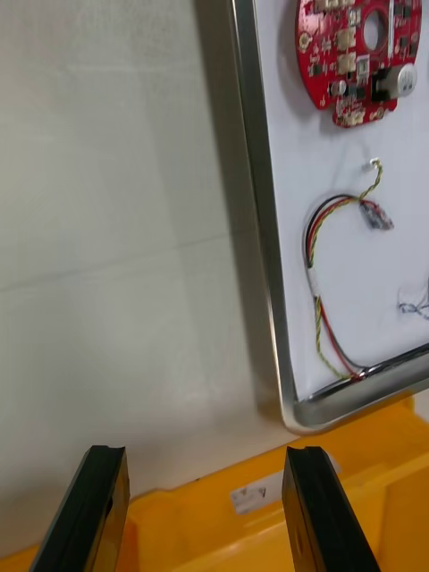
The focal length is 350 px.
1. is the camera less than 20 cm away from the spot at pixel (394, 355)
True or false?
False.
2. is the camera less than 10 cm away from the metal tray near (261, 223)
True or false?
False.
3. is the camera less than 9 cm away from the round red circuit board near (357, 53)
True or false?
False.
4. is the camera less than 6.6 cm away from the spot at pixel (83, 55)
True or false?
False.
